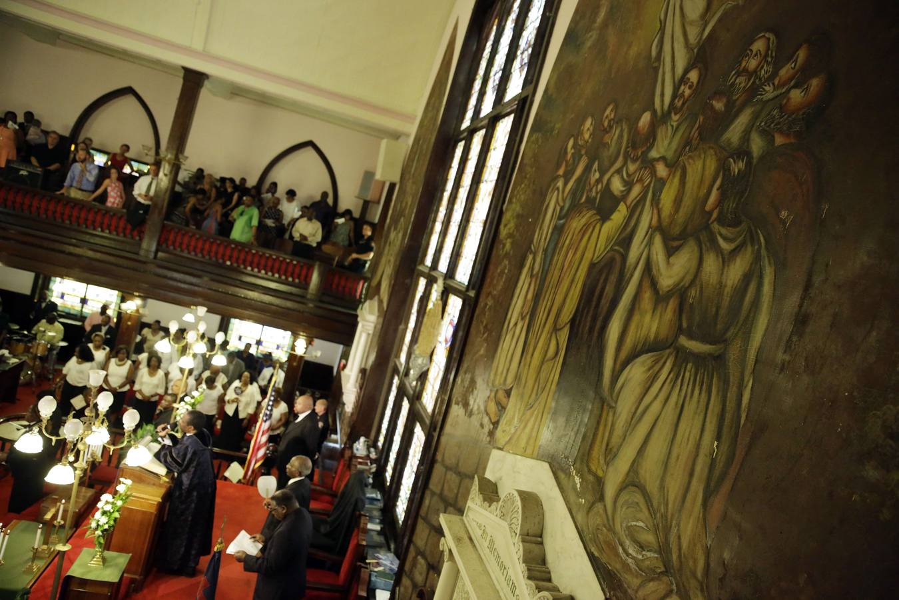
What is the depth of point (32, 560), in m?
5.465
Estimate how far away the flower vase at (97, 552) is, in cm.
570.3
